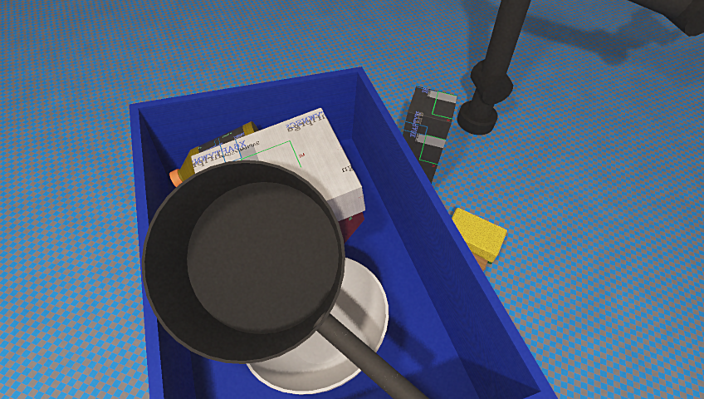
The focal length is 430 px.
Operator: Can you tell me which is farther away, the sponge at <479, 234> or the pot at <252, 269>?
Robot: The sponge
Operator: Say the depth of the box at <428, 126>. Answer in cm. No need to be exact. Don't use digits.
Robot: Sixty-eight centimetres
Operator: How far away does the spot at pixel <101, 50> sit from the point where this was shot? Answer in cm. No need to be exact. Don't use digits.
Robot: One hundred four centimetres
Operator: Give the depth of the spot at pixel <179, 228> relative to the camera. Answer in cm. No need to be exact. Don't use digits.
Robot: Forty-nine centimetres
